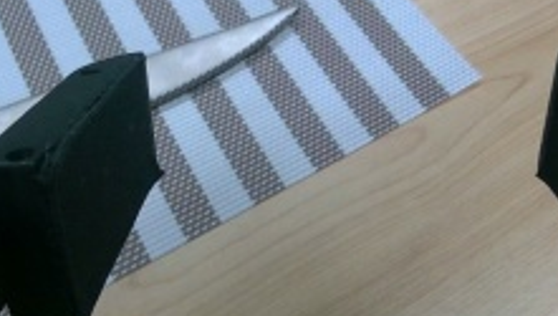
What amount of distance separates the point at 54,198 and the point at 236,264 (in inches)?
3.87

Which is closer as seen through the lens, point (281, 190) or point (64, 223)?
point (64, 223)

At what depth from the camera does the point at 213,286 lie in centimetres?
16.5

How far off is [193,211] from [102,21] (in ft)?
0.27

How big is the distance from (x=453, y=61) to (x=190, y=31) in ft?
0.32

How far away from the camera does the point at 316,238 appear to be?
0.17 metres

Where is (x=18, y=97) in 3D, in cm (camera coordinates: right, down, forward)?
(-8.6, -2.1, 18.7)

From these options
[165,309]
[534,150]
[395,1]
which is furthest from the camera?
[395,1]

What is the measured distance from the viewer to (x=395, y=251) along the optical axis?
0.17 metres

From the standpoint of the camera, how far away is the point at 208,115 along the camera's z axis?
0.19 m

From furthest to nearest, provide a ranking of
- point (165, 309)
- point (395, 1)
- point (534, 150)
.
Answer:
point (395, 1) > point (534, 150) > point (165, 309)

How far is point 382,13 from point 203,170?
9.2 centimetres

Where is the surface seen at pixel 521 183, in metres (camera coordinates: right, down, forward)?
(0.082, 0.008, 0.181)

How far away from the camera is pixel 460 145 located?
7.30 inches

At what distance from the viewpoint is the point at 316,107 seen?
7.45 inches

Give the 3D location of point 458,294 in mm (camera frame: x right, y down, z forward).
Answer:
(54, 41, 166)

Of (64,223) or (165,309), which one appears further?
(165,309)

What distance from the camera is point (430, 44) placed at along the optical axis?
0.662 feet

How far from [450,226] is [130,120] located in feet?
0.38

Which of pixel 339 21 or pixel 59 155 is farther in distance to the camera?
pixel 339 21

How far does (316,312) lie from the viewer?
16.2cm

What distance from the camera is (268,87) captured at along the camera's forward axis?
0.629 feet

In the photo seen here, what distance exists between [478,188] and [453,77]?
0.141 feet
